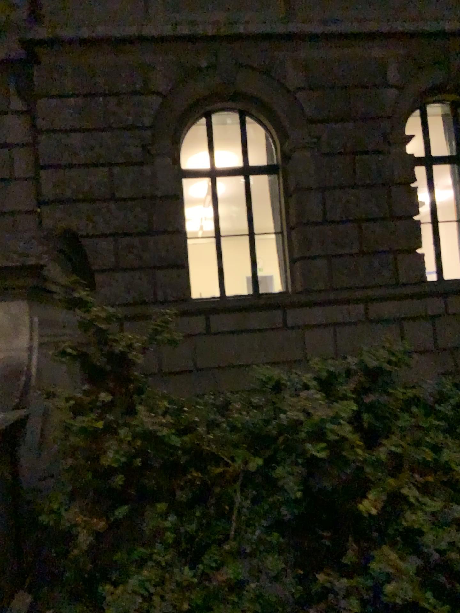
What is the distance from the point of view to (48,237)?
3.48 meters

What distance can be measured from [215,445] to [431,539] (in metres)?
0.87

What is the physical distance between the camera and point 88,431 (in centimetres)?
174

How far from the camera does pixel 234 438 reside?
192cm

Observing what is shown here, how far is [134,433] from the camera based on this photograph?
69.2 inches

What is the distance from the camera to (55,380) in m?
3.89

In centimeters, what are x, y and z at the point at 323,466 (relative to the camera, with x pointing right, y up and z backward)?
(25, -44, -135)

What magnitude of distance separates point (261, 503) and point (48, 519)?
86 cm

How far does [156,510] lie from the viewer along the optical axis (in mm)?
1846

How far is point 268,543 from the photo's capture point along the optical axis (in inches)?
66.5

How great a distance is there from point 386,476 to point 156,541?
0.91 meters

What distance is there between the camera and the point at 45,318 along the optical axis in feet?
12.3

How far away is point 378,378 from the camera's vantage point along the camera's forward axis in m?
1.55

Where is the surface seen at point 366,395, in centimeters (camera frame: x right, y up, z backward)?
(44, -30, -163)

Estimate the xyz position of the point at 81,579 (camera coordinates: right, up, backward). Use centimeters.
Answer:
(-70, -132, -242)
